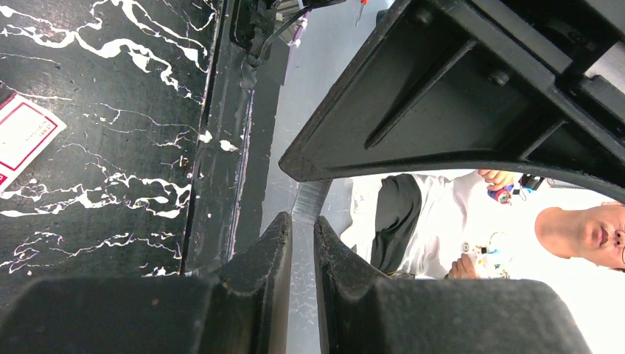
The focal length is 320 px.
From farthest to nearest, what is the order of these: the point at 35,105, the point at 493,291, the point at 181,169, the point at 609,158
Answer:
1. the point at 181,169
2. the point at 35,105
3. the point at 609,158
4. the point at 493,291

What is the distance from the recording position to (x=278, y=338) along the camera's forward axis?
8.2 centimetres

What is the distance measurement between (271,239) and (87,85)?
262 millimetres

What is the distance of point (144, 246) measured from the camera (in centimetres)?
32.5

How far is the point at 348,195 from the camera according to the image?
707mm

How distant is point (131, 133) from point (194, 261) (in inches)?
6.48

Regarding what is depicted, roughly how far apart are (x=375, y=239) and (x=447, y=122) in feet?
3.102

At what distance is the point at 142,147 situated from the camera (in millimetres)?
316

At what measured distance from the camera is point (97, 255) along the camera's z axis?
288 millimetres

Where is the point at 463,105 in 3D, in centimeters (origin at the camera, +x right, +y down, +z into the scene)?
(5.3, -2.5, 10.6)

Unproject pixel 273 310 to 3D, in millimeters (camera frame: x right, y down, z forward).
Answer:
(-7, 28, 69)

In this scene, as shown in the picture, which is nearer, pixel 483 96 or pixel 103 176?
pixel 483 96

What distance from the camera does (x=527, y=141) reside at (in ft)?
0.340

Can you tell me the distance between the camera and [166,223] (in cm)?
34.5

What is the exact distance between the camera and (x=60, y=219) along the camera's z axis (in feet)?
0.859

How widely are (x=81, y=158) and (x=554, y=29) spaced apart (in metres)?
0.323

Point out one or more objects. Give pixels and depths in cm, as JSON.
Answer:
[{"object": "white shirt", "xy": [435, 214], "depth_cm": 110.7}]

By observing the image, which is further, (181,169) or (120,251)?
(181,169)
